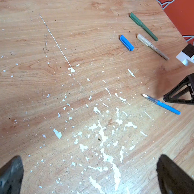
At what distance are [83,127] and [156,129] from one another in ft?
0.633

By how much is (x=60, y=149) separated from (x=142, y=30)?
1.534ft

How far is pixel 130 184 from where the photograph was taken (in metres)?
0.295

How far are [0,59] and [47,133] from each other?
0.574 ft

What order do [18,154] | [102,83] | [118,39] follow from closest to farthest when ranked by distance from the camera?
[18,154] → [102,83] → [118,39]

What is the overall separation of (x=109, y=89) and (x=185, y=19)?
583 millimetres

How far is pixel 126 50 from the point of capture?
43.2cm

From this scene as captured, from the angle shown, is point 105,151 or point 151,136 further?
point 151,136

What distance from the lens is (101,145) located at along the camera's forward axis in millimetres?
299

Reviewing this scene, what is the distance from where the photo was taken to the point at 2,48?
0.282 m

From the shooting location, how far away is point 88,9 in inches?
17.06

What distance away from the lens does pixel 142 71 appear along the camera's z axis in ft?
1.398

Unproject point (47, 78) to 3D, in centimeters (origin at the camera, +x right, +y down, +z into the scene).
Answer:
(-11.1, -3.9, 30.0)

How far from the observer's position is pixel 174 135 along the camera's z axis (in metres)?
0.385

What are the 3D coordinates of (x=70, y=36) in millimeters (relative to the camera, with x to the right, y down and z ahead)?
(-75, -155, 364)

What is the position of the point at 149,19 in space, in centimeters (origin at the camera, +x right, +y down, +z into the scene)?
(21.6, -30.0, 55.7)

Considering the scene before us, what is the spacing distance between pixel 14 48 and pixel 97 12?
29.2 centimetres

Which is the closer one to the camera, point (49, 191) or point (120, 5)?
point (49, 191)

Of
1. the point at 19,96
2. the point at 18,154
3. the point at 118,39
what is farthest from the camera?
the point at 118,39

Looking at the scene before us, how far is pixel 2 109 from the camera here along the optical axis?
24.7cm

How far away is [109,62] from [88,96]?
0.123 m

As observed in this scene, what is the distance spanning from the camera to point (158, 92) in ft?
1.379
